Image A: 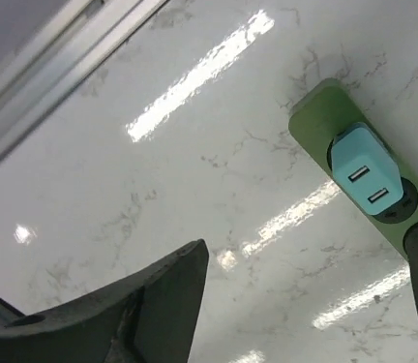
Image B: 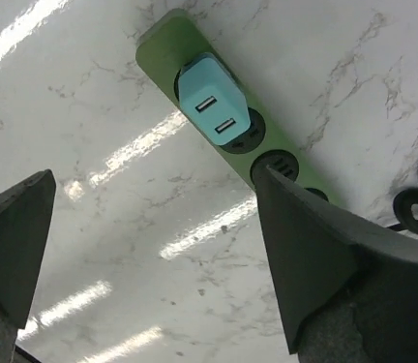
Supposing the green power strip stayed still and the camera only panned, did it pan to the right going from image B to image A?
no
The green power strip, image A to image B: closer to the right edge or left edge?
left edge
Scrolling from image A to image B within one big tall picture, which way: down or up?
down
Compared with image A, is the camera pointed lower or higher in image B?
lower
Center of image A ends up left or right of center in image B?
left
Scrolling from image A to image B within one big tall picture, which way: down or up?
down
